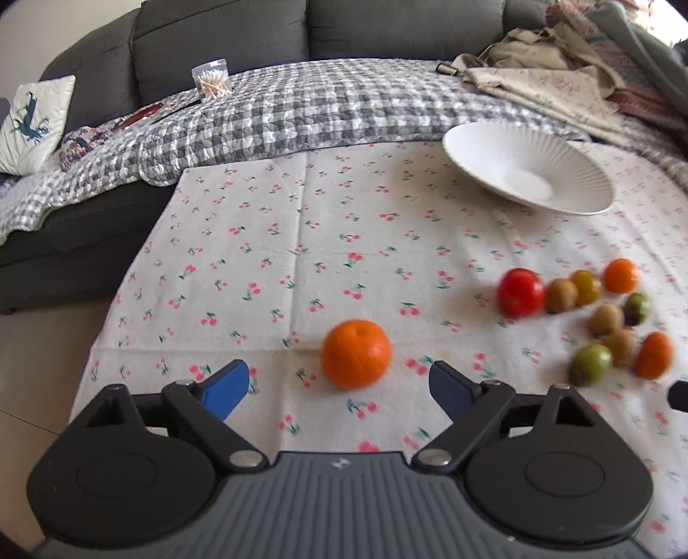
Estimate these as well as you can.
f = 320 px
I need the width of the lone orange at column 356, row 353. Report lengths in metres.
Something like 0.043 metres.
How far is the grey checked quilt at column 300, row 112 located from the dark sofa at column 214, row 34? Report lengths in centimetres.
Close to 63.6 centimetres.
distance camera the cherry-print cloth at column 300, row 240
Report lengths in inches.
The cherry-print cloth at column 300, row 240 sits about 11.4 inches away.
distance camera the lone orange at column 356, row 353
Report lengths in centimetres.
Roughly 17.4 centimetres from the viewpoint.
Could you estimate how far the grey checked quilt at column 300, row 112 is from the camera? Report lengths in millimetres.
Close to 400 millimetres.
